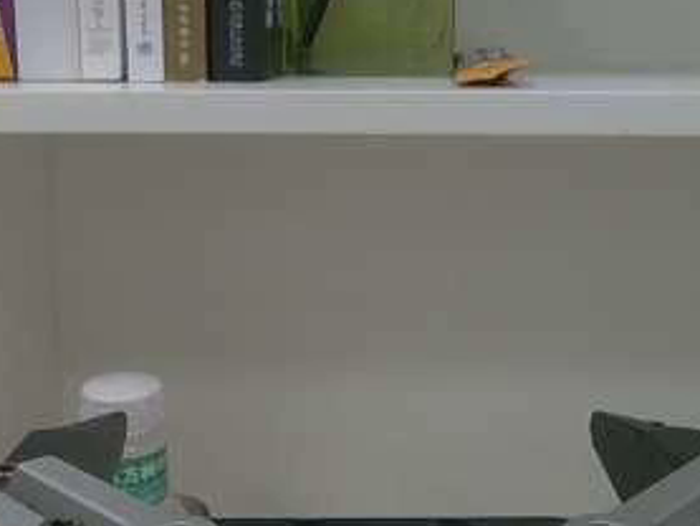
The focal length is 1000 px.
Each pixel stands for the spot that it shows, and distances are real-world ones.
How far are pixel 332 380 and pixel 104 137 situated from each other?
225 millimetres

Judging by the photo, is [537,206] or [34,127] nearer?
[34,127]

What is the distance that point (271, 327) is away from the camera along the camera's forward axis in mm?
681

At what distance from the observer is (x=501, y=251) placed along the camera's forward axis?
26.28 inches

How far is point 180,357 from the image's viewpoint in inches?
27.02

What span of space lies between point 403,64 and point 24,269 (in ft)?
0.890

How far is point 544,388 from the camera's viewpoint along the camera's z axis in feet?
2.264

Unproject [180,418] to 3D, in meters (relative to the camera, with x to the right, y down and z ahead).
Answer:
(-0.118, 0.108, 0.697)

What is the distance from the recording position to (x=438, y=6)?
50.5cm

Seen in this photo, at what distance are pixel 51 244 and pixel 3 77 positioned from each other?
215 millimetres

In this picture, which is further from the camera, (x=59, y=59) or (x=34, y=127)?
(x=59, y=59)

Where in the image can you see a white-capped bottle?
(145, 433)

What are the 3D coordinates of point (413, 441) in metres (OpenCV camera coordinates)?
(0.043, 0.123, 0.700)

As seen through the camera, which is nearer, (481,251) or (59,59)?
(59,59)

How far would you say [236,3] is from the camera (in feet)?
1.470

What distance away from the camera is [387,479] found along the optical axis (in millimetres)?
707

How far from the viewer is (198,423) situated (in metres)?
0.698

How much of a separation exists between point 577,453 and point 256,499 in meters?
0.225
